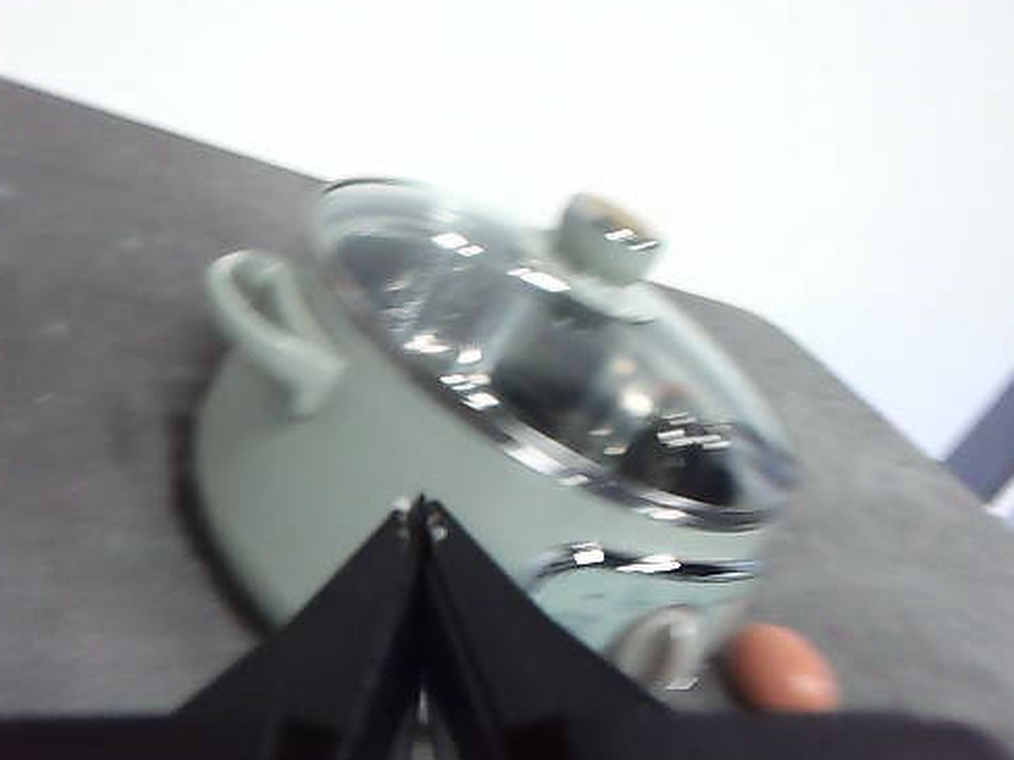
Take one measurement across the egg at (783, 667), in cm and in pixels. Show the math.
Real size ≈ 5.2 cm
Edge pixels: (725, 667), (829, 667)
Size in pixels = 829 − 725 = 104 px
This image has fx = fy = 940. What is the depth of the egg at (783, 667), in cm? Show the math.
Depth = focal length × real size / size in pixels = 940 × 5.2 / 104 = 47.0 cm
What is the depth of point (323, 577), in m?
0.341
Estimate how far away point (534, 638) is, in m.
0.091
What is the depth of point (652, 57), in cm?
95.4
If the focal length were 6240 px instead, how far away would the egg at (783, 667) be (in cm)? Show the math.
Depth = focal length × real size / size in pixels = 6240 × 5.2 / 104 = 312.0 cm
